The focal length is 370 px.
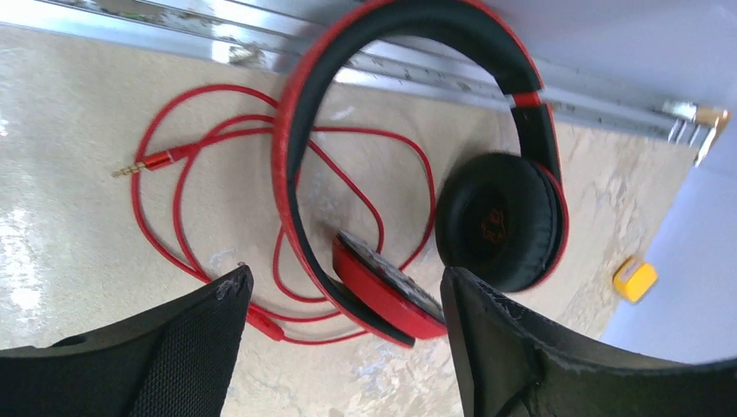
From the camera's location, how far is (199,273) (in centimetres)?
21.5

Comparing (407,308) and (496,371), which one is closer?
(496,371)

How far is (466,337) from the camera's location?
0.386 feet

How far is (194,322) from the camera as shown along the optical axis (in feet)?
0.311

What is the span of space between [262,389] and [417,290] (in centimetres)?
15.6

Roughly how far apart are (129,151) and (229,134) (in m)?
0.046

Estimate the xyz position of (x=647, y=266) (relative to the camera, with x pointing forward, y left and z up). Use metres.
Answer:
(0.419, -0.310, -0.061)

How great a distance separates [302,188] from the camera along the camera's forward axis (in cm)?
22.3

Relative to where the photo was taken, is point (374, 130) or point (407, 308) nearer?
point (407, 308)

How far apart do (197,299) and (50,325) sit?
0.511 ft

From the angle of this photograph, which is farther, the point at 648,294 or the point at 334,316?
the point at 648,294

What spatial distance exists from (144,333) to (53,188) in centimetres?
14.0

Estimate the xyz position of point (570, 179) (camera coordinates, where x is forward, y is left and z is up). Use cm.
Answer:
(32.5, -17.2, 2.9)

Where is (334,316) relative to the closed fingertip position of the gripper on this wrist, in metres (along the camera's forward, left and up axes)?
(0.125, 0.022, -0.052)

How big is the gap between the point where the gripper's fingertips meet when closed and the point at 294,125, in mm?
72

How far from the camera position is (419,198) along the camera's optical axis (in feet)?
0.862

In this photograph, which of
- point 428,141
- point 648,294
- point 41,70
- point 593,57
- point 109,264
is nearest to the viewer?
point 41,70

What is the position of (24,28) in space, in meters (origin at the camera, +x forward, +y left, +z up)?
(0.146, 0.138, 0.073)

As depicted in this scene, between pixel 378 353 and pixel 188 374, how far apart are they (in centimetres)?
23.7

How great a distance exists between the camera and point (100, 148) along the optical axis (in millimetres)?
173

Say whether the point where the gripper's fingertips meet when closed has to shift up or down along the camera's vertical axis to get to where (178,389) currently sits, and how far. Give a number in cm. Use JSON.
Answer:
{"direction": "down", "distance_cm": 1.8}

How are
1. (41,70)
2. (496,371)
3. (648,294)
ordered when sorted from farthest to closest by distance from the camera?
(648,294) > (41,70) > (496,371)

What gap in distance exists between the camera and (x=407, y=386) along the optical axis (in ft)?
1.136

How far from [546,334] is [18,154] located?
21.6 centimetres

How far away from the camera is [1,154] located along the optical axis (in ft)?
0.520

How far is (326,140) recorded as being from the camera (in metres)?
0.217

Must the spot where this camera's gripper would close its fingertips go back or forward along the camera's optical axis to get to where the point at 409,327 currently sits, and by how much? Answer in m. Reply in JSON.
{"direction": "forward", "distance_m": 0.038}
